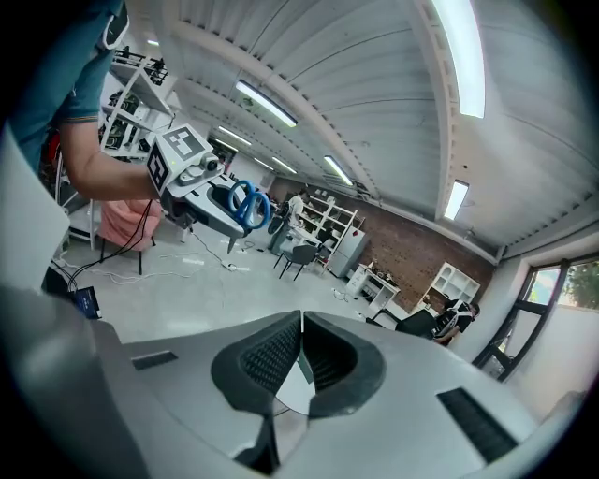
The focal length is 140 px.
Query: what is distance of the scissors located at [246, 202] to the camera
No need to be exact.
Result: 0.2 m
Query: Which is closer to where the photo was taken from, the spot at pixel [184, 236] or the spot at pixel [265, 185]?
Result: the spot at pixel [184, 236]
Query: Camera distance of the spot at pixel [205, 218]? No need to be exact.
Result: 0.2 m
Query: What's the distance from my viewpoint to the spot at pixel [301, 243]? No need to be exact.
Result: 3.6 m
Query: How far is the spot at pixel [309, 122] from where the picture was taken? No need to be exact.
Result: 2.5 m
